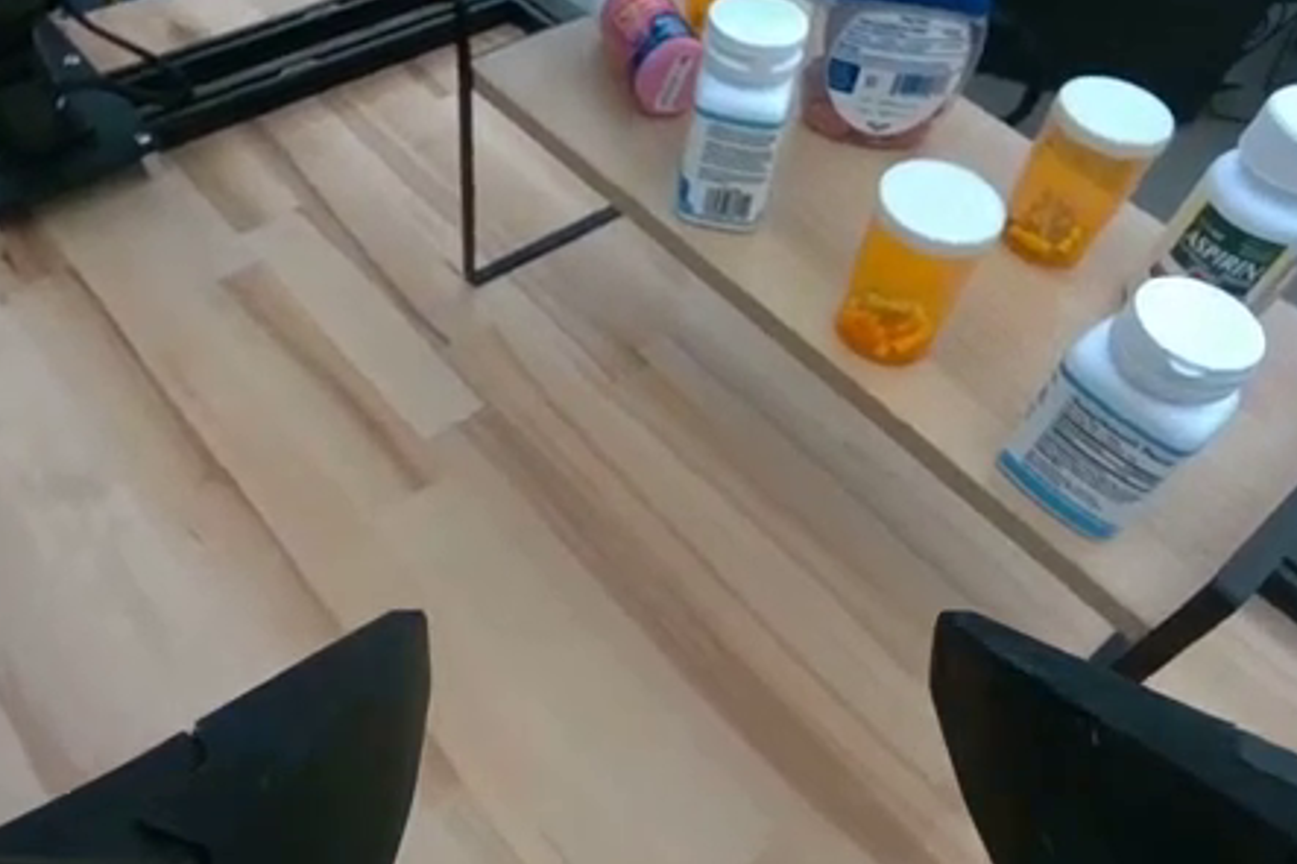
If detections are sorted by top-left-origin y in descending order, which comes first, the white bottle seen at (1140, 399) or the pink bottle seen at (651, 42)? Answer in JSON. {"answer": "the white bottle"}
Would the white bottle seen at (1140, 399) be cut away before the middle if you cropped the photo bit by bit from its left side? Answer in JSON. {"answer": "no"}
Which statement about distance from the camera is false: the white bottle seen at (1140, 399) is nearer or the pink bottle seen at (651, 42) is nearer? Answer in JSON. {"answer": "the pink bottle is nearer"}
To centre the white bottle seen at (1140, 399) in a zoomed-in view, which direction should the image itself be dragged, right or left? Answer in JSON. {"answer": "left"}
